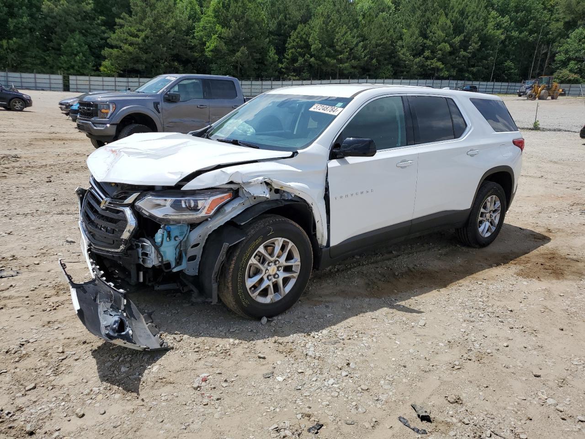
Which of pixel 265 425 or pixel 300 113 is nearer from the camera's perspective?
pixel 265 425

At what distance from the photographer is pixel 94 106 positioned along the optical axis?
10.5 meters

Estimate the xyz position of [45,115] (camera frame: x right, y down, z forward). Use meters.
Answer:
(-11.01, -4.62, 20.48)

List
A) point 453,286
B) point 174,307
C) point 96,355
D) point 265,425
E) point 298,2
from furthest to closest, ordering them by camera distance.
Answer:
point 298,2
point 453,286
point 174,307
point 96,355
point 265,425

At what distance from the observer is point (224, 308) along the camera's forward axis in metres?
4.01

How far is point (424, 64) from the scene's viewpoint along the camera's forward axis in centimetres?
7462

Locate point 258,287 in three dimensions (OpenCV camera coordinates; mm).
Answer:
(-269, 547, 3686)

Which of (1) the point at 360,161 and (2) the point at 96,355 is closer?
(2) the point at 96,355

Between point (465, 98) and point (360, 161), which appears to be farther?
point (465, 98)

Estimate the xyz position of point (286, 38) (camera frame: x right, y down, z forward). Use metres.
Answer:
(-0.87, -27.56, 70.06)

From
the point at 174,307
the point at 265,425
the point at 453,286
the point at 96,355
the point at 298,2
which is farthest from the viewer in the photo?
the point at 298,2

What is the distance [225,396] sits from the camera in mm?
2949

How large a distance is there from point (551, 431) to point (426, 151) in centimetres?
280

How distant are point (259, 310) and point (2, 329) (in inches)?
77.6

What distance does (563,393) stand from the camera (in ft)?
10.3

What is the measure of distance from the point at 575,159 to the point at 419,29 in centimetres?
7194

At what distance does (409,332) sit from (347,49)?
68.4 m

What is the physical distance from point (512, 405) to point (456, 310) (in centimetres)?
135

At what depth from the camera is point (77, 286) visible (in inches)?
130

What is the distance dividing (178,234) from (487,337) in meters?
2.64

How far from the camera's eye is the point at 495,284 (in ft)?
16.1

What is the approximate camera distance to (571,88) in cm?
6769

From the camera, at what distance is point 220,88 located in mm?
12266
